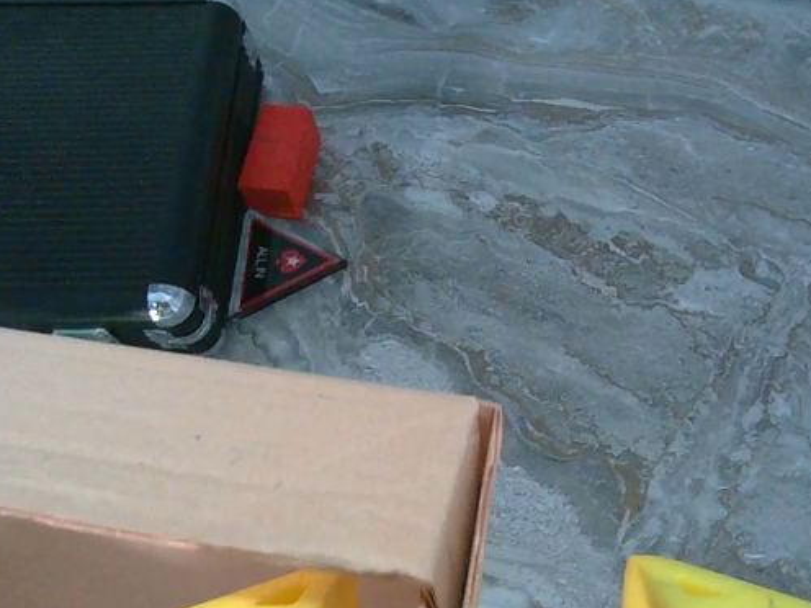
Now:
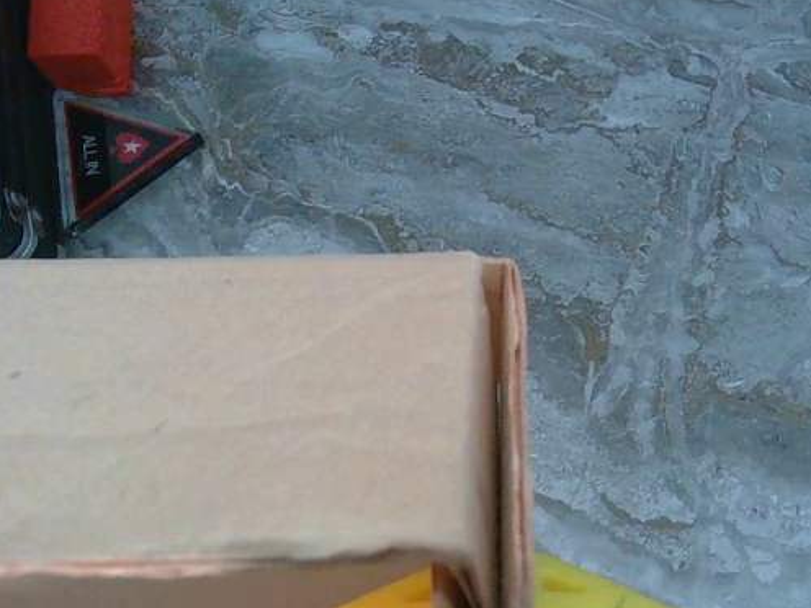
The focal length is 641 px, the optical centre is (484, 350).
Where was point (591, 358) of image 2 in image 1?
[628, 506]
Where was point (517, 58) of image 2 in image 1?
[611, 239]
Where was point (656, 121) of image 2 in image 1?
[721, 311]
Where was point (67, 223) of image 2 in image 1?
[232, 312]
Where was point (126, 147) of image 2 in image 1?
[288, 261]
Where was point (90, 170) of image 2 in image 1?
[258, 274]
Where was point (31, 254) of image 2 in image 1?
[205, 334]
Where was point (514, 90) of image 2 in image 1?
[604, 265]
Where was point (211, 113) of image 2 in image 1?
[358, 244]
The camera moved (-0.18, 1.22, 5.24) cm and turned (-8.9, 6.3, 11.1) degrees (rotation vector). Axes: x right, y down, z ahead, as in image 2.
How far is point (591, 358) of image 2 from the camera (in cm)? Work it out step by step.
In image 1: (628, 506)
Lens distortion: small
With the camera's turn undone = (628, 506) rotated by (8.9, -6.3, -11.1) degrees = (570, 380)
Shift in y = 380 − 358 = 22 px
Pixels from centre = 380 − 350 = 30 px
Depth = (focal length × move down − pixels from centre × move ahead) / shift = (641 × 1.22 − 30 × 5.24) / 22 = (782.02 − 157.2) / 22 = 624.82 / 22 = 28.4 cm
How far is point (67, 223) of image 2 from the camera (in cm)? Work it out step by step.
In image 1: (232, 312)
Lens distortion: small
With the camera's turn undone = (232, 312) rotated by (8.9, -6.3, -11.1) degrees = (129, 267)
Shift in x = 129 − 67 = 62 px
Pixels from centre = 129 − 484 = -355 px
Depth = (focal length × move right − pixels from centre × move ahead) / shift = (641 × (-0.18) − (-355) × 5.24) / 62 = (-115.38 − (-1860.2)) / 62 = 1744.82 / 62 = 28.1 cm
